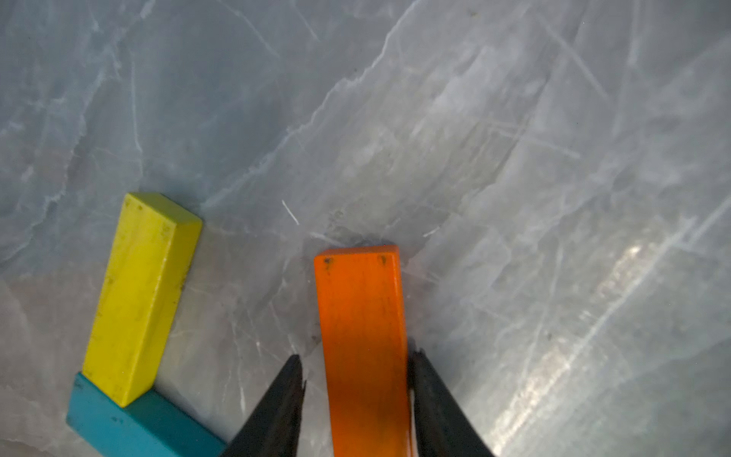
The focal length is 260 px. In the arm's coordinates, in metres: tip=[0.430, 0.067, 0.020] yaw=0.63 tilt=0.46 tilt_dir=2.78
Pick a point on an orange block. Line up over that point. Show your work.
Orange block: at (362, 336)
Spot straight below the gripper: (359, 369)
Error right in the picture ≈ 0.003 m
Error up in the picture ≈ 0.016 m
Picture right, in the arm's axes = (cos(yaw), sin(yaw)) = (cos(0.63), sin(0.63)) = (0.808, 0.589)
Picture up, in the arm's axes = (-sin(yaw), cos(yaw)) = (-0.589, 0.808)
Move = error right * picture right + error up * picture up = 0.003 * (0.808, 0.589) + 0.016 * (-0.589, 0.808) = (-0.007, 0.015) m
New position = tip + move = (0.430, 0.067) + (-0.007, 0.015) = (0.423, 0.082) m
Length of the move = sqrt((-0.007)^2 + 0.015^2) = 0.017 m
Lined up before moving (within 0.02 m)? 0.017 < 0.02, so yes
